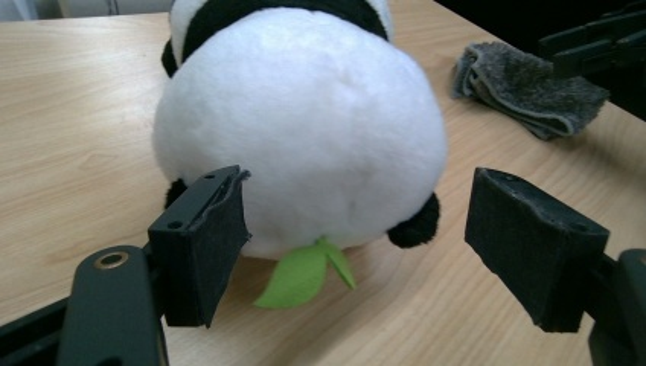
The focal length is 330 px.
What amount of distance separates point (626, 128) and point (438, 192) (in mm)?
347

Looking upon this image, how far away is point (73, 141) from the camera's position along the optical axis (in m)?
0.212

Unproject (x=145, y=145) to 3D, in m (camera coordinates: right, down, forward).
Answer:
(-0.120, -0.026, 0.223)

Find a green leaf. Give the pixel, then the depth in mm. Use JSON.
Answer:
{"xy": [300, 275], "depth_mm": 124}

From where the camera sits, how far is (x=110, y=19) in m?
0.318

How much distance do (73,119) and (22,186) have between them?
0.200 ft

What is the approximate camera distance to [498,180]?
0.270 feet

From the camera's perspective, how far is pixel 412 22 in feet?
1.657

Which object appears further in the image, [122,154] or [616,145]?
[616,145]

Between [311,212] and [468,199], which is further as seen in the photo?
[468,199]

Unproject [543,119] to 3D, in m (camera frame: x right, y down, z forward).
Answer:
(0.231, -0.067, 0.345)

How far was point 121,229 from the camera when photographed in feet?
0.591

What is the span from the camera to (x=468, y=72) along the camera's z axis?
349 millimetres

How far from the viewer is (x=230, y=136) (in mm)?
117

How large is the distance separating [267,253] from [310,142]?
0.052 m

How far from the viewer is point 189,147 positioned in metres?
0.119

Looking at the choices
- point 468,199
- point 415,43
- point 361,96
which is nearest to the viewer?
point 361,96

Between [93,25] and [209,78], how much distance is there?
0.275 m
